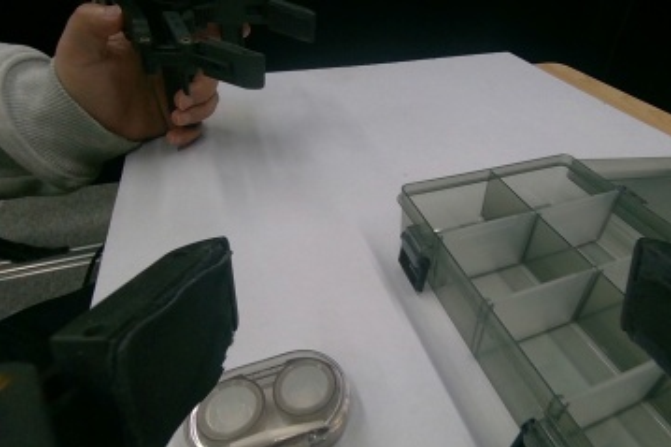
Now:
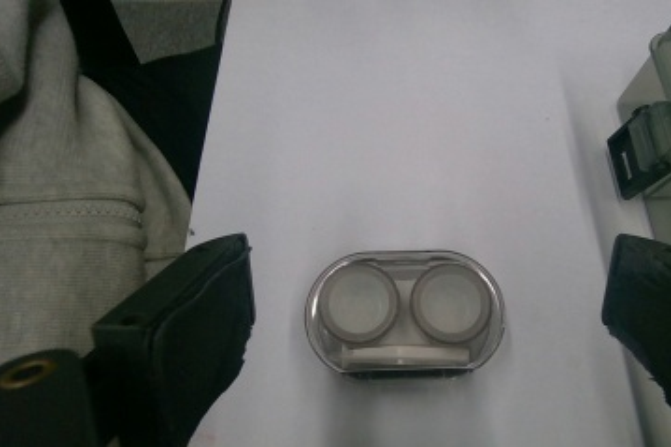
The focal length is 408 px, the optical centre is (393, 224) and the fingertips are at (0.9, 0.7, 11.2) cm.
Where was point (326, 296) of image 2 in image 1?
[202, 412]
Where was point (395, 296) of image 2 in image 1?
[260, 395]
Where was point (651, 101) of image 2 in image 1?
[406, 227]
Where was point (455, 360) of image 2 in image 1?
[315, 426]
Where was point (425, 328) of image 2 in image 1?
[286, 409]
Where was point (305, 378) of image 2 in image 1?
out of view
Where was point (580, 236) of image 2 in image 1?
[397, 323]
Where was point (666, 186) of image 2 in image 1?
[434, 273]
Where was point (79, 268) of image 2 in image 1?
out of view
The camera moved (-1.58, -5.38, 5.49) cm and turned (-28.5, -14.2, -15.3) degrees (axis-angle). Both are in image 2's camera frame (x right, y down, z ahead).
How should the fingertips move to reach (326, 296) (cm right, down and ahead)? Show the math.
In image 1: (202, 412)
Lens distortion: small
Corrected for the turn = (202, 412) rotated by (28.5, 14.2, 15.3) degrees = (312, 157)
Parallax in y = 157 − 296 = -139 px
Pixels from centre = 157 − 224 = -67 px
Depth = (focal length × move down − pixels from centre × move ahead) / parallax = (408 × (-5.38) − (-67) × 5.49) / (-139) = (-2195.04 − (-367.83)) / (-139) = -1827.21 / (-139) = 13.1 cm
Right of the camera = (x − centre x) × depth / focal length = (326 − 393) × 13.1 / 408 = -2.2 cm
Down from the camera = (y − centre y) × depth / focal length = (296 − 224) × 13.1 / 408 = 2.3 cm
Offset = (right, down, depth) − fingertips = (-2.2, 2.3, 13.1) − (0.9, 0.7, 11.2) = (-3.1, 1.6, 1.9) cm
Between the fingers? no
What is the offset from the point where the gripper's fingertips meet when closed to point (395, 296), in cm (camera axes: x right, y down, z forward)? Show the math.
In image 1: (260, 395)
Lens distortion: small
Corrected for the turn = (260, 395) rotated by (28.5, 14.2, 15.3) degrees = (361, 158)
Parallax in y = 158 − 296 = -138 px
Pixels from centre = 158 − 224 = -66 px
Depth = (focal length × move down − pixels from centre × move ahead) / parallax = (408 × (-5.38) − (-66) × 5.49) / (-138) = (-2195.04 − (-362.34)) / (-138) = -1832.7 / (-138) = 13.3 cm
Right of the camera = (x − centre x) × depth / focal length = (395 − 393) × 13.3 / 408 = 0.1 cm
Down from the camera = (y − centre y) × depth / focal length = (296 − 224) × 13.3 / 408 = 2.3 cm
Offset = (right, down, depth) − fingertips = (0.1, 2.3, 13.3) − (0.9, 0.7, 11.2) = (-0.8, 1.6, 2.1) cm
Between the fingers? no
